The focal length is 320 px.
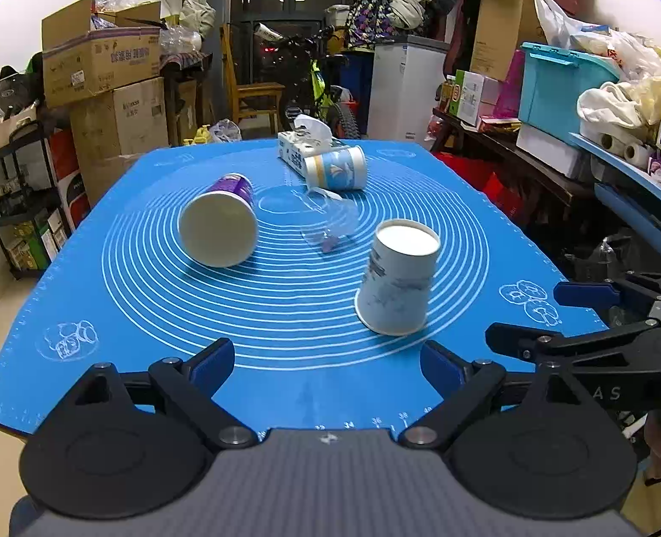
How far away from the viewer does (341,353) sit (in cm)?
23.9

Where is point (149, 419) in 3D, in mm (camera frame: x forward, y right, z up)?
(56, -41, -34)

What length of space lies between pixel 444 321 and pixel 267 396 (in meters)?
0.167

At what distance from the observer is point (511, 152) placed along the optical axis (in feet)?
2.653

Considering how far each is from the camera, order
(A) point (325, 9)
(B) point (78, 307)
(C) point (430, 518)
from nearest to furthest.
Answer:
(C) point (430, 518) → (B) point (78, 307) → (A) point (325, 9)

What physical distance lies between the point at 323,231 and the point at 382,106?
5.598 ft

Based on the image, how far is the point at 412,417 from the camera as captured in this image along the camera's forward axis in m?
0.196

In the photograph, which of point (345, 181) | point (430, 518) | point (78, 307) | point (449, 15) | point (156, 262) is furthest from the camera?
point (449, 15)

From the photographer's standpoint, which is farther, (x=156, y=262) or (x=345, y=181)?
(x=345, y=181)

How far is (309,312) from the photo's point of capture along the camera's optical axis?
272 millimetres

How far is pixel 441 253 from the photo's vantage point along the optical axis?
1.171 feet

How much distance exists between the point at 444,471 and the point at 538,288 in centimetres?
35.0

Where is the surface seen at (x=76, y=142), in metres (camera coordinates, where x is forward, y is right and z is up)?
(0.820, -0.943, 0.466)

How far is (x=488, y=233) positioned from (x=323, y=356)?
12.07 inches

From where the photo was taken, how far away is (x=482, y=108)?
3.160 feet

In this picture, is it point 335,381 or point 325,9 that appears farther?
point 325,9

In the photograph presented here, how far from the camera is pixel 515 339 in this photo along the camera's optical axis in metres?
0.148

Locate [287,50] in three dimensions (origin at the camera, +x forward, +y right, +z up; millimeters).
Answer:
(1327, -217, 1116)

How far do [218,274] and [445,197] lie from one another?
37.1cm

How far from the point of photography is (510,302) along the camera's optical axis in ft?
0.965

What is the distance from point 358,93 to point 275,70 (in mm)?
1180

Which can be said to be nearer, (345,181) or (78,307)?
(78,307)

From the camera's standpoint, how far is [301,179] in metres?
0.506
